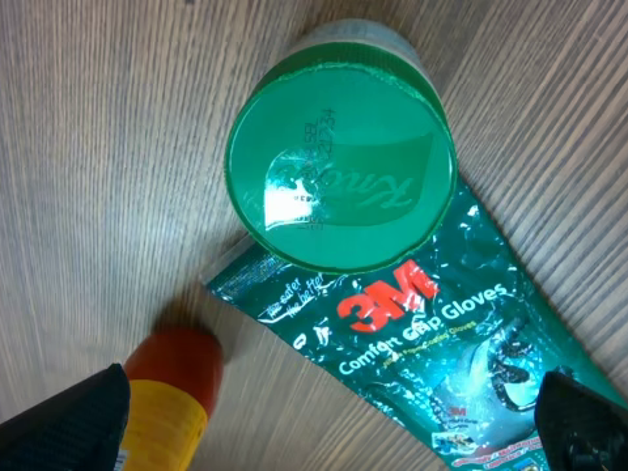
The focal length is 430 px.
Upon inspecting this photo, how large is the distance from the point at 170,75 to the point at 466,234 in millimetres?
159

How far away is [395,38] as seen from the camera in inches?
5.94

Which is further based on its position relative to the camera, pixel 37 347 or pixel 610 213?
pixel 37 347

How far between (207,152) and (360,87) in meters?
0.125

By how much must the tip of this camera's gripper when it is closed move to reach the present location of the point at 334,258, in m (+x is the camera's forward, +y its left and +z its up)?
(0.040, -0.003, 0.027)

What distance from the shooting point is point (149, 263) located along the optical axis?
25.8 cm

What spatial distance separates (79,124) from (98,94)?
2.1 cm

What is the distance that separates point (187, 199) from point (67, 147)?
65 millimetres

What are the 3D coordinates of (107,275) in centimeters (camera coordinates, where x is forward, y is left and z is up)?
(26.8, 12.8, -2.5)

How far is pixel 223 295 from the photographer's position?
0.787 ft

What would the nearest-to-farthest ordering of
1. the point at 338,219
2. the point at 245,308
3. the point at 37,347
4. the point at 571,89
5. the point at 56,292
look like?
the point at 338,219 < the point at 571,89 < the point at 245,308 < the point at 56,292 < the point at 37,347

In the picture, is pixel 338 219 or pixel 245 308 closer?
pixel 338 219

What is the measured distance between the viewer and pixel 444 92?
18.2cm

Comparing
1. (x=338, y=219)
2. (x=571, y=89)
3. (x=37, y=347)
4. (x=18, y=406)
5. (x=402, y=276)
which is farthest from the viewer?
(x=18, y=406)

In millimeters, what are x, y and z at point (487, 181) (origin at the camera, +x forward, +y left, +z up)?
(202, -84, 26)

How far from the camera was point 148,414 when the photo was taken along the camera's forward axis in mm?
229

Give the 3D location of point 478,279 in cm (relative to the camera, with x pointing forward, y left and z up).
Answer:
(22.1, -8.7, -2.3)

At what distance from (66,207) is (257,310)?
0.399ft

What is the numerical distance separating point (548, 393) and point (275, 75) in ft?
0.328

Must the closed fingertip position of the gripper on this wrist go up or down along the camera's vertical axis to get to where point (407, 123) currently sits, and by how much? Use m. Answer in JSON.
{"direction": "up", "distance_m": 0.063}

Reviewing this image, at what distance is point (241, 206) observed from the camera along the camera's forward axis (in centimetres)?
12.8

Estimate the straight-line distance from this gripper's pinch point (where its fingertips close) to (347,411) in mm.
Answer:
245

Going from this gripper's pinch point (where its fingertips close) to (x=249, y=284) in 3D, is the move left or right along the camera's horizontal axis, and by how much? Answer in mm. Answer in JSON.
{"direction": "left", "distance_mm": 39}

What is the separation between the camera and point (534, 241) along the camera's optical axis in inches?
8.59

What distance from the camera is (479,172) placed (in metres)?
0.200

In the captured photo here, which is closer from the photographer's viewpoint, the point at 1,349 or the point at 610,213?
the point at 610,213

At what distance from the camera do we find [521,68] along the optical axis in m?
0.173
